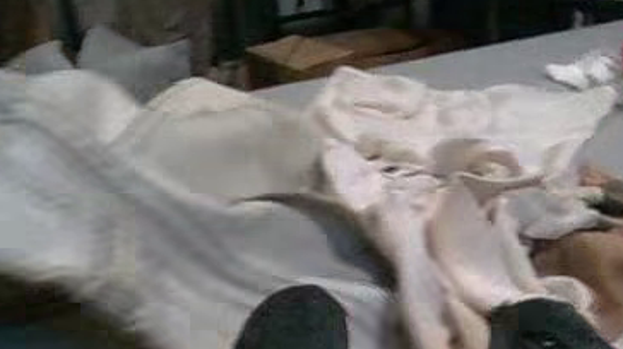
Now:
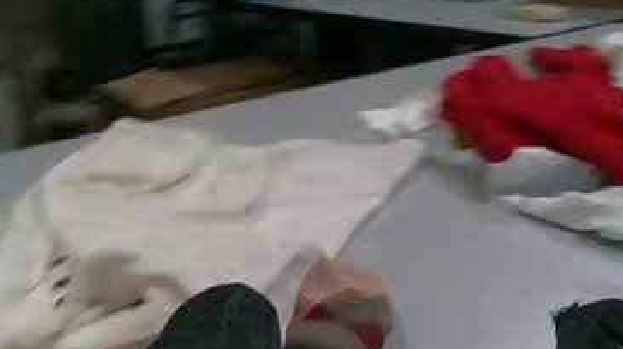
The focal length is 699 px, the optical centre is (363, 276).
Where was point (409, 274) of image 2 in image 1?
out of view
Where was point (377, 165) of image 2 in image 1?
[581, 106]
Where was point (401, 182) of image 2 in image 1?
[604, 119]
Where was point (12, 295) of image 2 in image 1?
[376, 168]
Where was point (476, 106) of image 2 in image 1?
out of view
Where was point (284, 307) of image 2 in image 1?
[577, 185]
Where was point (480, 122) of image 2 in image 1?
out of view
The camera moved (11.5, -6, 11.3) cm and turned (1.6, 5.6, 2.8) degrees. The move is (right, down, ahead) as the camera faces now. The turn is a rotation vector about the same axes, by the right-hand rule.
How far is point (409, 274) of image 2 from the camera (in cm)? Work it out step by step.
Match in image 1: out of view, so can't triangulate
Depth ≈ 41.0 cm
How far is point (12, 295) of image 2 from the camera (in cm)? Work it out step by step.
Match in image 1: (376, 168)
Lens distortion: small
Corrected for the turn = (376, 168) rotated by (-1.6, -5.6, -2.8) degrees = (303, 189)
Parallax in x = 303 − 12 = 291 px
Pixels from centre = 303 − 363 = -60 px
Depth = (focal length × move right − pixels from centre × move ahead) / parallax = (699 × 11.5 − (-60) × 11.3) / 291 = (8038.5 − (-678)) / 291 = 8716.5 / 291 = 30.0 cm
